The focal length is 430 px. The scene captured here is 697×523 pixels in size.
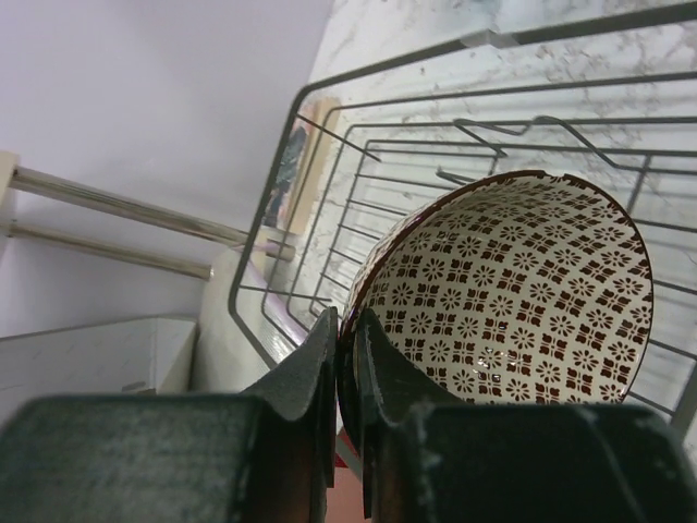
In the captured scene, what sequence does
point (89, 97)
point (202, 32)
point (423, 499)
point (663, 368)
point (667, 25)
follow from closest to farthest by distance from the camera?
point (423, 499), point (663, 368), point (667, 25), point (89, 97), point (202, 32)

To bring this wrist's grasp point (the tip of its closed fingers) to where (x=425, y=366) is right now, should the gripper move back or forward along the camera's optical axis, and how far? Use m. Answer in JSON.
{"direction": "forward", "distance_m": 0.034}

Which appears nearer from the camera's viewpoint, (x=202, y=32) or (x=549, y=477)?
(x=549, y=477)

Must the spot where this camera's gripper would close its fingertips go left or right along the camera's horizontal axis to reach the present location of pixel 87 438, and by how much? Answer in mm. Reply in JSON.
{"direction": "left", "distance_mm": 19}

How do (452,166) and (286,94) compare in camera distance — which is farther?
(286,94)

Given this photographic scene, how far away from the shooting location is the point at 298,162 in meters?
0.603

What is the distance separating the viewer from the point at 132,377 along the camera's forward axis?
689 millimetres

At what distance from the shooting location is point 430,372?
0.187 metres

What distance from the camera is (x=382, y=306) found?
0.565 feet

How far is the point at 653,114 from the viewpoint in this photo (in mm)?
266

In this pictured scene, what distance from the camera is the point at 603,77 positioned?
298 mm

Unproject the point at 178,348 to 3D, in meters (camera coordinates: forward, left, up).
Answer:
(0.703, 0.293, -0.141)

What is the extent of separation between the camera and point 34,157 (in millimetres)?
572

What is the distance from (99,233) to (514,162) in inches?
23.05

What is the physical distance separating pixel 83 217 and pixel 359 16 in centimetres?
50.4

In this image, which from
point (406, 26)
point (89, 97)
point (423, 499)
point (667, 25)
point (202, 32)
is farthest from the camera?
point (202, 32)

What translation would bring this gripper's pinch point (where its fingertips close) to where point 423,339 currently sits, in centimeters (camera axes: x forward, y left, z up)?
(3.5, -3.1, -1.4)

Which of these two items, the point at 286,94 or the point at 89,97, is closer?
the point at 89,97

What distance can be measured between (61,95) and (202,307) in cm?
35.6

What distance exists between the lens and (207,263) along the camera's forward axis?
0.718m

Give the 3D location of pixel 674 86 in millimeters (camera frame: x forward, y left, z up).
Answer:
(260, -197, 109)

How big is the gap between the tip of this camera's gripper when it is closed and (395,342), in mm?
39

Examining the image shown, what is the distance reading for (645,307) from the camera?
164 millimetres

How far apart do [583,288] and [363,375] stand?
125 mm

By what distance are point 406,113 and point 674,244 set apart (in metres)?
0.311

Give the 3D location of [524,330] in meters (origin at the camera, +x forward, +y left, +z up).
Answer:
(0.185, -0.074, -0.029)

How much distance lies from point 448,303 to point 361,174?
14.18 inches
